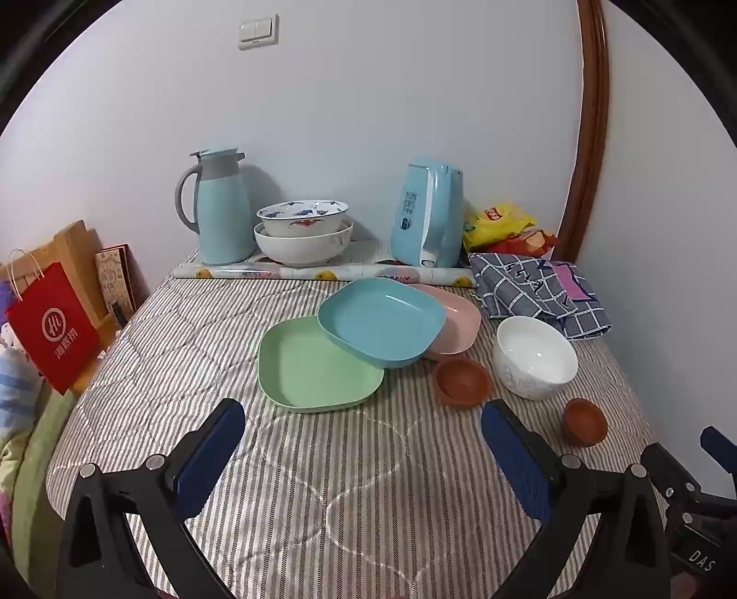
Euclidean distance the pink plate at column 454, row 330 to the spot at pixel column 371, row 101 ... 49.2 cm.
distance from the spot at pixel column 482, row 384 to the spot at pixel column 359, row 146 ... 52.2 cm.
the white bowl at column 535, row 357 depth estimate ... 34.0 cm.
the pink plate at column 454, row 330 depth ... 41.3 cm.
the folded checked cloth at column 539, row 286 / the green plate at column 318, row 369 distance ... 41.3 cm.
camera range to the blue plate at column 383, row 320 ... 36.5 cm.
the blue thermos at column 221, row 208 camera distance ... 47.0 cm.
the folded checked cloth at column 539, row 286 distance from lens ... 44.7 cm.
